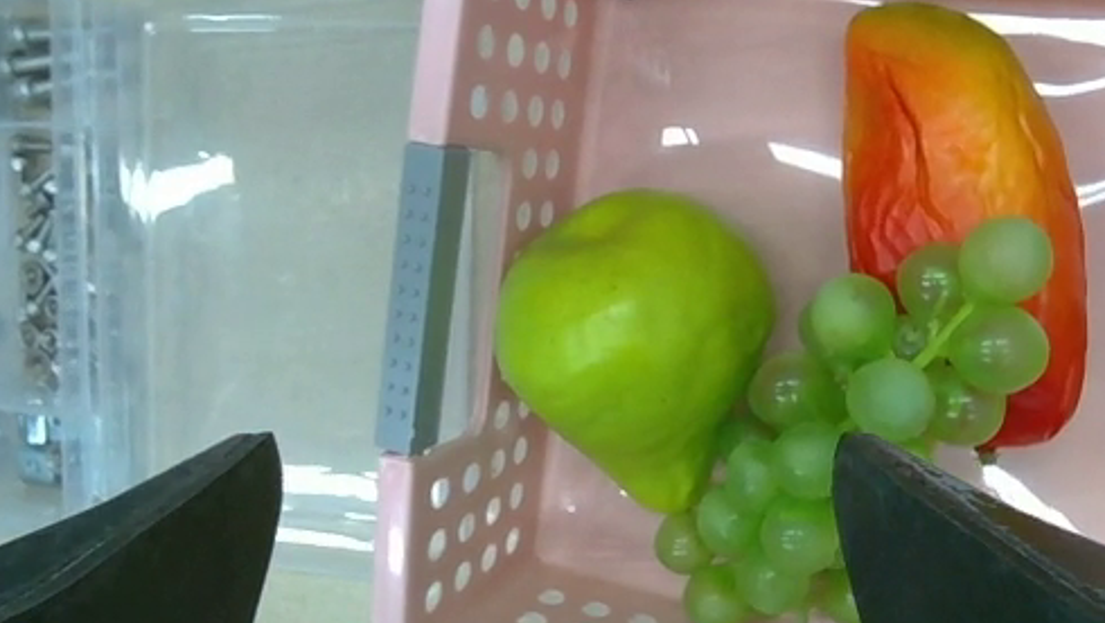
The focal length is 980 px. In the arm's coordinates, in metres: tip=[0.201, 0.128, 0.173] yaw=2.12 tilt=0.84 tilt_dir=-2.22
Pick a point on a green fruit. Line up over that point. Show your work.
Green fruit: pixel (634, 290)
Spot straight below the gripper: (707, 382)
Error right in the image ≈ -0.016 m
Error up in the image ≈ 0.022 m
Image right, in the arm's axes = (cos(yaw), sin(yaw)) = (cos(2.12), sin(2.12)) = (-0.522, 0.853)
Image up, in the arm's axes = (-sin(yaw), cos(yaw)) = (-0.853, -0.522)
Move = error right × image right + error up × image up = -0.016 × (-0.522, 0.853) + 0.022 × (-0.853, -0.522) = (-0.010, -0.025) m
Target = tip + move = (0.201, 0.128) + (-0.010, -0.025) = (0.191, 0.103) m
Length of the move = √((-0.010)² + (-0.025)²) = 0.027 m
Lined up already (within 0.02 m)? 0.027 ≥ 0.02, so no
